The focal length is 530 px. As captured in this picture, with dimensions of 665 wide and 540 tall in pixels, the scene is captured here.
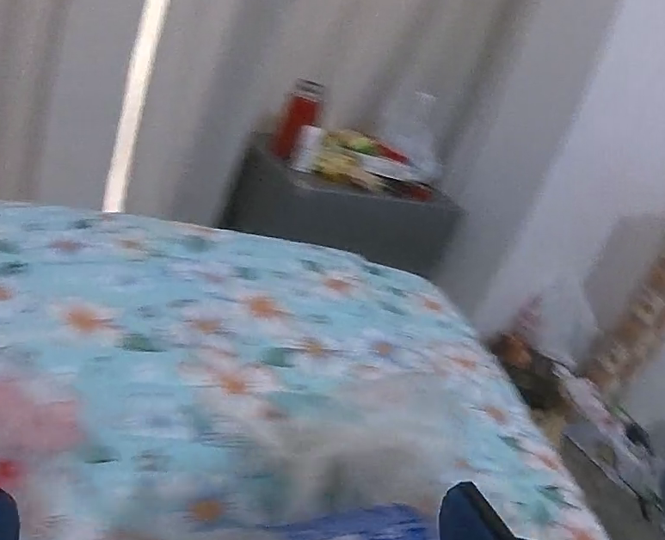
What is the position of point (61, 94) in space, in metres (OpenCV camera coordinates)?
(-0.540, -0.388, 0.964)

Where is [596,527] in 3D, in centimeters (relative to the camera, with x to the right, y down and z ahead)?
(24.2, 20.8, 38.3)

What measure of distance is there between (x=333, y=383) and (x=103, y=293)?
19.7cm

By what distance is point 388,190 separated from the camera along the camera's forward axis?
4.214ft

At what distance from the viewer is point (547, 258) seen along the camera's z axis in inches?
61.73

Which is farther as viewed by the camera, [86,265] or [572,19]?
[572,19]

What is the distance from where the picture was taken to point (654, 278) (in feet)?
4.792

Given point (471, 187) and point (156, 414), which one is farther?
point (471, 187)

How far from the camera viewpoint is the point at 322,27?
1225 millimetres

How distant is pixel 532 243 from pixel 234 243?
1169 millimetres

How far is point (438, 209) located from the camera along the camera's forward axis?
135.0 centimetres

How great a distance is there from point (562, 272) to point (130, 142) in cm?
135.2

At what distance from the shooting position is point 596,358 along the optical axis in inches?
63.46

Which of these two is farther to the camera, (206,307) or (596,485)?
(596,485)

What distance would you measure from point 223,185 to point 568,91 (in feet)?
3.149

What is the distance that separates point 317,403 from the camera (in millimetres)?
382

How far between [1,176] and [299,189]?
2.173 feet

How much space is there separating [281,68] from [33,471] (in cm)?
112.4

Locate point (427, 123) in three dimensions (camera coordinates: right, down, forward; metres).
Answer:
(0.296, -0.447, 1.563)

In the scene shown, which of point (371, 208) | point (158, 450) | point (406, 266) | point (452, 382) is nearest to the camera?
point (158, 450)

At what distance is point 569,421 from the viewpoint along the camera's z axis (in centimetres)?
142.1

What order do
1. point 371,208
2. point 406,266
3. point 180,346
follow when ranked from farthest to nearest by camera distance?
point 406,266
point 371,208
point 180,346

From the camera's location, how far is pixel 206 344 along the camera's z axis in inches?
15.39
